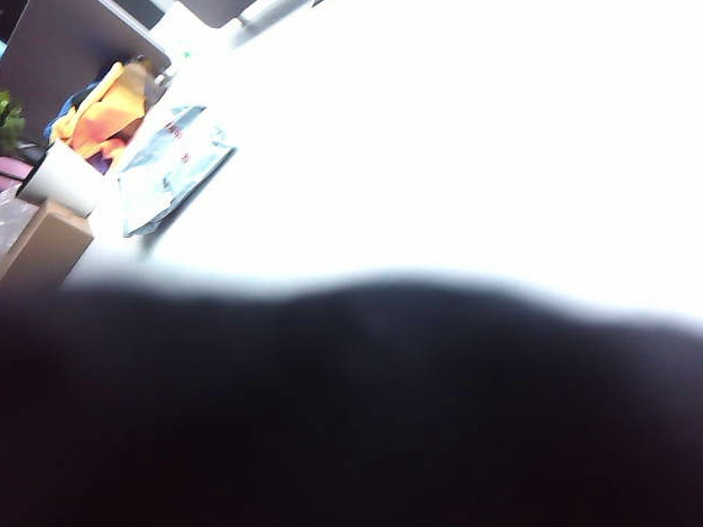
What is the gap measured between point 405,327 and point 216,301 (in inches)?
10.45

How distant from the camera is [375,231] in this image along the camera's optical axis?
0.41m

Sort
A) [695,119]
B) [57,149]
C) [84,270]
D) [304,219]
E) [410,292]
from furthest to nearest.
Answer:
[57,149]
[84,270]
[304,219]
[410,292]
[695,119]

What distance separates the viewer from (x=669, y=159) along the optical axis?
266 mm

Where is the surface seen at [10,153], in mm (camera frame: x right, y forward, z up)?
(-837, 1267, 272)

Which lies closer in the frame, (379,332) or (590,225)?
(590,225)

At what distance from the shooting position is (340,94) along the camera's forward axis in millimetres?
598

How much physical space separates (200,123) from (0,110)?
0.62 metres

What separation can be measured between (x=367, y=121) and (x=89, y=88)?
57.13 inches

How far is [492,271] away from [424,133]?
17.5 centimetres

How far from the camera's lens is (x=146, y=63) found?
5.252 feet

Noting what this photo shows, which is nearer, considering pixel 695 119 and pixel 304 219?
pixel 695 119

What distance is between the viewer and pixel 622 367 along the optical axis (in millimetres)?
226

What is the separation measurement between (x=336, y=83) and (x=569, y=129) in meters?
0.36

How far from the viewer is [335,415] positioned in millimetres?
331

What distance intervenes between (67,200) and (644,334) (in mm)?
1359

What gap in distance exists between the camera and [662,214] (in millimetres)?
253

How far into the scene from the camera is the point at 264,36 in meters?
0.99

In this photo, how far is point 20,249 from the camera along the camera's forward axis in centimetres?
110.4

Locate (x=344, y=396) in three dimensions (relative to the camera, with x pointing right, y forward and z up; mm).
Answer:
(-4, 334, -87)

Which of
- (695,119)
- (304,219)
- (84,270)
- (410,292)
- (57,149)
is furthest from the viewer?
(57,149)

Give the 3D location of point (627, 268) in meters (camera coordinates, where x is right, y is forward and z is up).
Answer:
(0.136, 0.250, -0.002)

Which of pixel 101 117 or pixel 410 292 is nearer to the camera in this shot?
pixel 410 292
